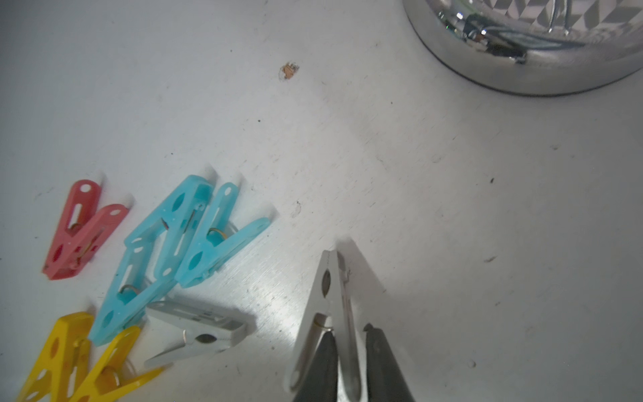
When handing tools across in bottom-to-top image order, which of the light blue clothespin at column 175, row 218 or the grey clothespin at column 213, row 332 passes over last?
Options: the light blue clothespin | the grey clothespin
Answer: the light blue clothespin
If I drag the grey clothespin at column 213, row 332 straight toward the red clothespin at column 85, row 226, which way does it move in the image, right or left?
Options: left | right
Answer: left
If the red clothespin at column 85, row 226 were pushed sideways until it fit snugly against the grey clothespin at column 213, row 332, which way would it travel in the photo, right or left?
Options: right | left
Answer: right
